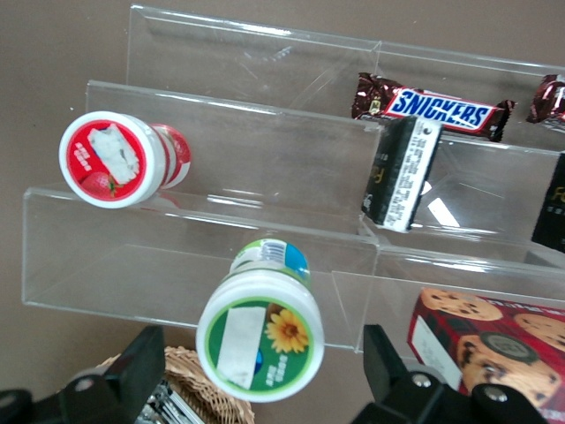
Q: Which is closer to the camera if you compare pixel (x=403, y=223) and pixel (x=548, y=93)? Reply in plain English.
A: It looks like pixel (x=403, y=223) is nearer.
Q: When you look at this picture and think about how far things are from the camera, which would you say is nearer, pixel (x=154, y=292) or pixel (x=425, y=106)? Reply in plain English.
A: It looks like pixel (x=154, y=292) is nearer.
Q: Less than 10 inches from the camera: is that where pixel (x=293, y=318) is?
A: yes
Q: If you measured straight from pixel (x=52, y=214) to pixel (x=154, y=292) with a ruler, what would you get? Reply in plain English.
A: Estimated: 3 inches.
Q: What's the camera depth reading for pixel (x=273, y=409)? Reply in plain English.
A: 16 inches from the camera.
